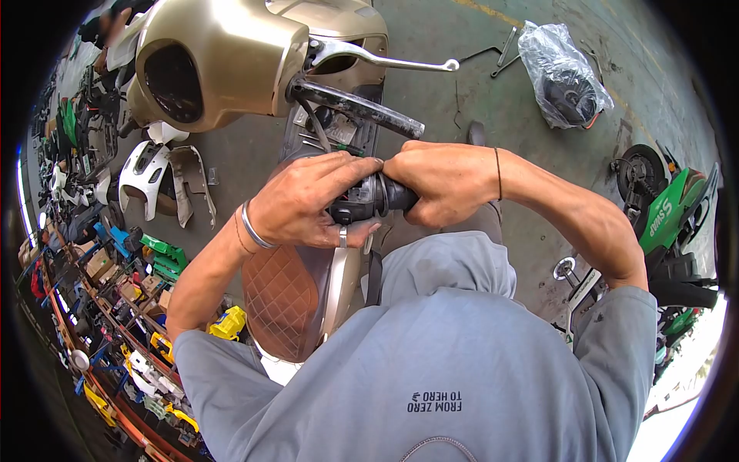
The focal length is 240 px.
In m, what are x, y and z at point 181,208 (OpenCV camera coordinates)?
(-1.584, -0.266, 1.478)

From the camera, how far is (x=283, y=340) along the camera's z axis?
2.517 feet

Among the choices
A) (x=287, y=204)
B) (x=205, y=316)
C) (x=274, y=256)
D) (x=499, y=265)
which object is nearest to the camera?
(x=287, y=204)

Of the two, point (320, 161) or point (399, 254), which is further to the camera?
point (399, 254)

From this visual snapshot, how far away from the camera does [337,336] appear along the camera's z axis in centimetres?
28.5

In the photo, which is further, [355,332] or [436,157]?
[355,332]

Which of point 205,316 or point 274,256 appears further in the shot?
point 274,256

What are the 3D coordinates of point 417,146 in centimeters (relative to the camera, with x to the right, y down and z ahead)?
(4.0, -8.3, 19.7)

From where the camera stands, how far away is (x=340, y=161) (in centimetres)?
19.5

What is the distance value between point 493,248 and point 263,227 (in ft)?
1.482

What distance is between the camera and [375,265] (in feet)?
1.682

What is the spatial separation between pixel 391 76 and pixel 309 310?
1105mm

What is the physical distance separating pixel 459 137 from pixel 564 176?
2.340 ft

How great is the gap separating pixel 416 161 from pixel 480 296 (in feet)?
0.701

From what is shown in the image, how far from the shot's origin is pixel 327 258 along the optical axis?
0.705 m

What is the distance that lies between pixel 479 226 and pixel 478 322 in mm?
337

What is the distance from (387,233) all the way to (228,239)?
50.8 centimetres

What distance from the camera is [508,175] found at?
16.3cm

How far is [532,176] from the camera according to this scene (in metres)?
0.160

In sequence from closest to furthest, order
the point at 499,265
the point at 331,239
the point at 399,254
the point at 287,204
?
the point at 287,204 < the point at 331,239 < the point at 499,265 < the point at 399,254

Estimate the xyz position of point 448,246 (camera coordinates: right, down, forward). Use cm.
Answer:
(15.8, 1.2, 47.5)

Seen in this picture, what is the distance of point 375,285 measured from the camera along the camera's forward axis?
486 mm

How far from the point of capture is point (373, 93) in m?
0.799
